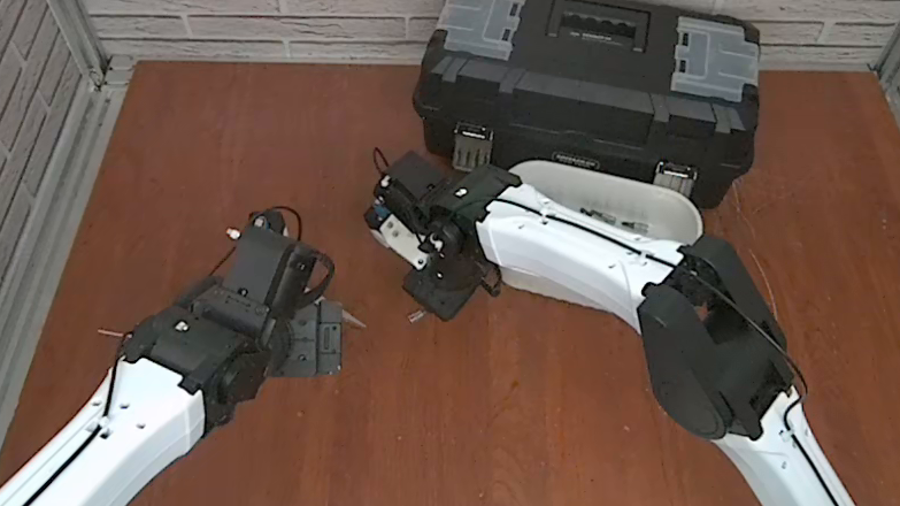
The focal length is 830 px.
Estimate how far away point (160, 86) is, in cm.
121.3
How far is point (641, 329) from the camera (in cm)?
58.3
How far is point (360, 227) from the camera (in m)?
0.926
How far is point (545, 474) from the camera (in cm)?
86.3
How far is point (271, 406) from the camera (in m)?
0.908
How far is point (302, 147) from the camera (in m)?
1.135
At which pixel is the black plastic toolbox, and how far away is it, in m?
(513, 73), 0.978 m
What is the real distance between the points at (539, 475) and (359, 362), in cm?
23.6
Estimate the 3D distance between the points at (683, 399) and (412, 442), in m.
0.373
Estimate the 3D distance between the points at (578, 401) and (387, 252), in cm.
26.6
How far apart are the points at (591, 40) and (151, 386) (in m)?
0.664
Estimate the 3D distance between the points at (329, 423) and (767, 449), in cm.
46.7
